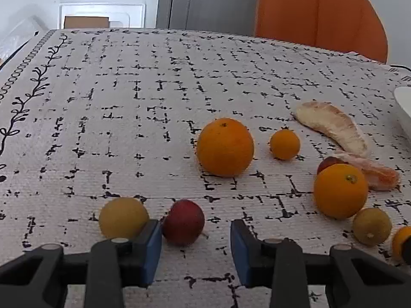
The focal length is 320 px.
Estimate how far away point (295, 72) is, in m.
0.418
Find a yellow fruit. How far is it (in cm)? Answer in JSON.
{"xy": [123, 218], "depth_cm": 15.9}
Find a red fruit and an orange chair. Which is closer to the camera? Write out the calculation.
Red fruit: at (182, 222), depth ~ 16.5 cm
Orange chair: at (318, 10), depth ~ 80.2 cm
Depths: 16.5 < 80.2
Answer: red fruit
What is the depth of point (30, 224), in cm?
16.3
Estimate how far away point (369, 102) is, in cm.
39.1
